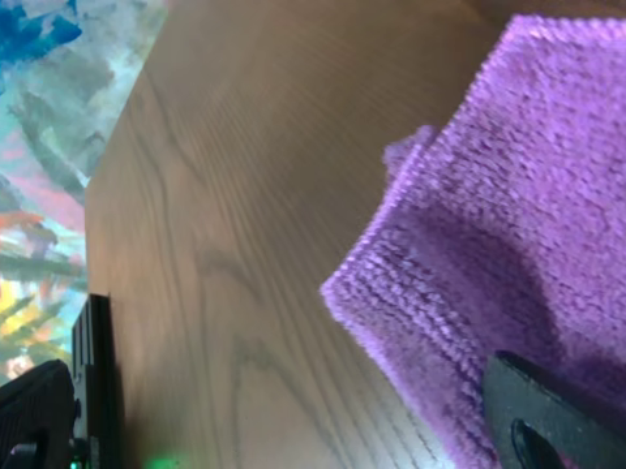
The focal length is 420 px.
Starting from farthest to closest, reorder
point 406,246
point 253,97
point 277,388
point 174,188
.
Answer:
point 174,188 → point 253,97 → point 277,388 → point 406,246

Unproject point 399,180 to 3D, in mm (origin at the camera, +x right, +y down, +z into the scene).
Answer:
(24, -15, 120)

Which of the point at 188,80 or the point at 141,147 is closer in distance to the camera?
the point at 188,80

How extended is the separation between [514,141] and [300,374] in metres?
0.151

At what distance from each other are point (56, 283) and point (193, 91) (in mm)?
952

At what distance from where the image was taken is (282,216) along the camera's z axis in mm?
262

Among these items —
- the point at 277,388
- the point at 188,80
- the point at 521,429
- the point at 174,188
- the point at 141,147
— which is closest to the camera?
the point at 521,429

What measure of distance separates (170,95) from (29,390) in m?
0.496

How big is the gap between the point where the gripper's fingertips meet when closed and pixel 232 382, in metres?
0.171

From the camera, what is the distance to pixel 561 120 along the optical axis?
0.102 metres

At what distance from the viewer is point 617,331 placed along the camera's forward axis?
0.092m

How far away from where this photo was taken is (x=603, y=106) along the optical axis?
97 millimetres

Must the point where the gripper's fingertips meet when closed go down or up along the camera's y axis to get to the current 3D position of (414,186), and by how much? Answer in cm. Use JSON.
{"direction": "up", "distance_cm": 4.7}

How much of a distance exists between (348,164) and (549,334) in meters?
0.148

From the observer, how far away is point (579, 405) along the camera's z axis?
7.2cm

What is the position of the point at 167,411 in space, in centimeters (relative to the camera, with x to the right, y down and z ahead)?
(-10.7, 13.0, 30.1)

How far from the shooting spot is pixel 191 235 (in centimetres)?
35.3

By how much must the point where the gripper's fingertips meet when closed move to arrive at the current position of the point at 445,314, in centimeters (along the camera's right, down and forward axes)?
(4.1, -1.5, 0.9)

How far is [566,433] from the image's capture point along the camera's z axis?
7.3 cm

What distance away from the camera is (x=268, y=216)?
274 mm

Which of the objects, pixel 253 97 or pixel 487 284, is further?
pixel 253 97

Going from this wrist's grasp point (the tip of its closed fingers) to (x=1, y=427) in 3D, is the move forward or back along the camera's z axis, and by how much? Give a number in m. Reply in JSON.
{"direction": "back", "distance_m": 0.028}

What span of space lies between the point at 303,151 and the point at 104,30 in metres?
0.797

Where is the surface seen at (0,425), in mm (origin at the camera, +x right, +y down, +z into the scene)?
(-53, 32, 66)

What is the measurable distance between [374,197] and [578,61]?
11.6 centimetres

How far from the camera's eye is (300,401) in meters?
0.208

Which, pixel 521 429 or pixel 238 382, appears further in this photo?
pixel 238 382
